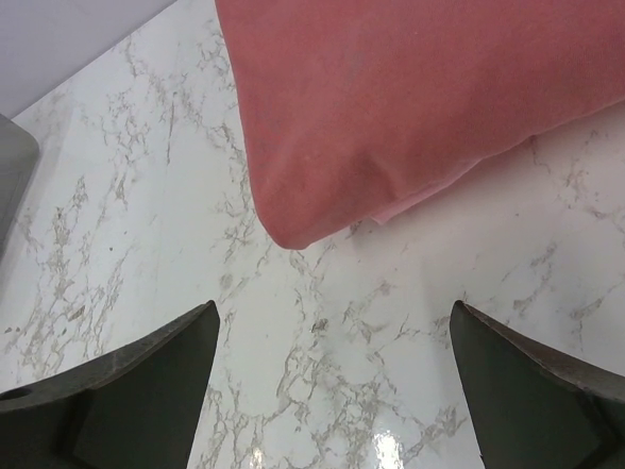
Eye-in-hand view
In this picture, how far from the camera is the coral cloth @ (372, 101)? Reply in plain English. 18.6 centimetres from the camera.
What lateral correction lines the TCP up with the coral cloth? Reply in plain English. 1.8 centimetres right or so.
